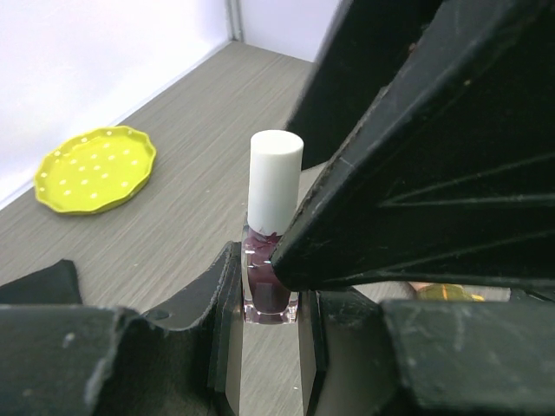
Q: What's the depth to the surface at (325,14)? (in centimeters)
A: 69.9 cm.
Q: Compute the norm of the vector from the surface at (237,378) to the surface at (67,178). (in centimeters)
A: 57.1 cm.
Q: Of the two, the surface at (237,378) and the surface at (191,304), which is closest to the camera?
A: The surface at (191,304).
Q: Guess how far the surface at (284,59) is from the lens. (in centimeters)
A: 77.8 cm.
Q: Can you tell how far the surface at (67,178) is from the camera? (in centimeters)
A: 55.8 cm.
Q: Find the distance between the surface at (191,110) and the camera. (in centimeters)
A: 67.1 cm.
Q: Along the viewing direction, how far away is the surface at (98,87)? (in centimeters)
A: 61.9 cm.
